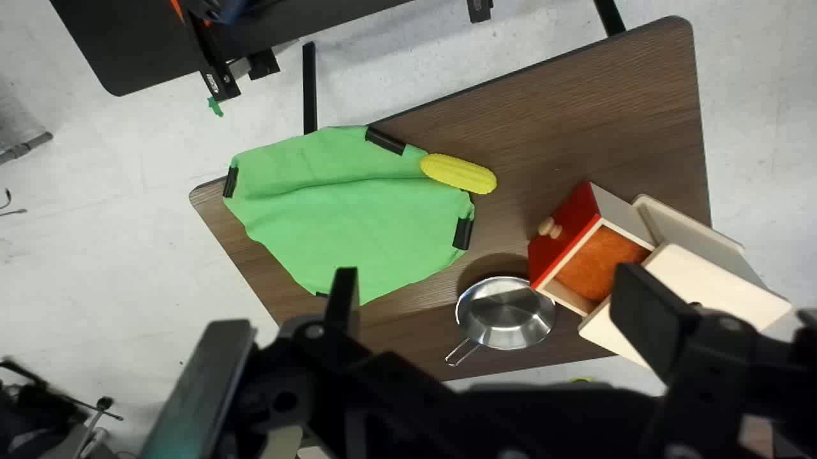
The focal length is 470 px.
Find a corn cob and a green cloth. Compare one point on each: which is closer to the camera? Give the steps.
Corn cob: at (458, 174), depth ≈ 55.3 cm
Green cloth: at (355, 220), depth ≈ 63.2 cm
Depths: 55.3 < 63.2
Closer: corn cob
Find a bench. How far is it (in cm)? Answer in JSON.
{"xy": [606, 108], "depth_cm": 50.5}
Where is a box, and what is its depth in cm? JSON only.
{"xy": [714, 286], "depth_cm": 39.8}
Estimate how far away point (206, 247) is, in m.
1.650
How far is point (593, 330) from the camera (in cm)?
42.7
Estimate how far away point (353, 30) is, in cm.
112.4
